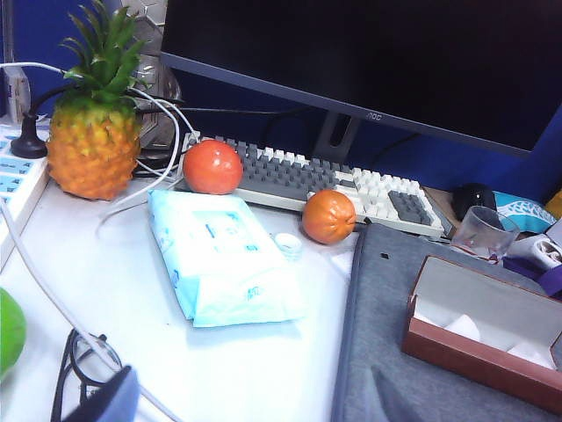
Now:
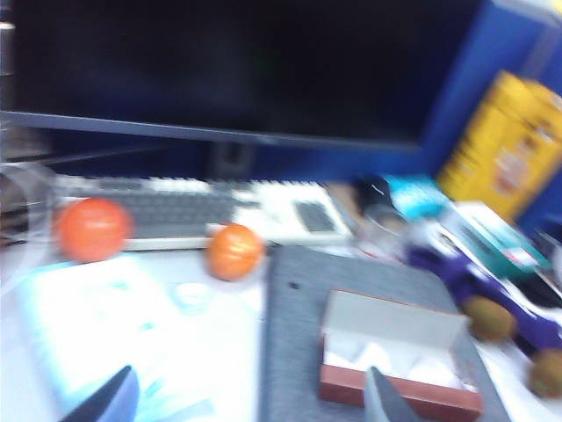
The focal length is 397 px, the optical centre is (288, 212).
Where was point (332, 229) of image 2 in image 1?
[426, 222]
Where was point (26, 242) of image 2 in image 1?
[160, 177]
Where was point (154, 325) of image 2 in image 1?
[257, 249]
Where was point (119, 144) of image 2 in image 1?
[242, 114]
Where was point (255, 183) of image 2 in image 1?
[355, 169]
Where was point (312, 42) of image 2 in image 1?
[438, 26]
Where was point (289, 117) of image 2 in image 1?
[403, 99]
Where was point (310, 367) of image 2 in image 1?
[395, 325]
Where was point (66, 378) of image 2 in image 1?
[182, 266]
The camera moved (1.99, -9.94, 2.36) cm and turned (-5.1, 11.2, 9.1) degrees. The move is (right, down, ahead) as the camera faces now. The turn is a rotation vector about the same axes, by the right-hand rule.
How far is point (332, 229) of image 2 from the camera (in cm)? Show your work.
Same point in image 1: (426, 222)
Lens distortion: small
Without the rotation = (426, 222) rotated by (5.1, -11.2, -9.1) degrees = (341, 172)
Disparity in y = 172 - 229 = -57 px
Pixels from centre = 172 - 212 = -40 px
Depth = (focal length * move down - pixels from centre * move ahead) / disparity = (397 * (-9.94) - (-40) * 2.36) / (-57) = (-3946.18 - (-94.4)) / (-57) = -3851.78 / (-57) = 67.6 cm
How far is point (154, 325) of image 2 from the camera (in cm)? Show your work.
Same point in image 1: (257, 249)
Lens distortion: small
Without the rotation = (257, 249) rotated by (5.1, -11.2, -9.1) degrees = (181, 225)
Disparity in y = 225 - 325 = -100 px
Pixels from centre = 225 - 212 = 13 px
Depth = (focal length * move down - pixels from centre * move ahead) / disparity = (397 * (-9.94) - 13 * 2.36) / (-100) = (-3946.18 - 30.68) / (-100) = -3976.86 / (-100) = 39.8 cm
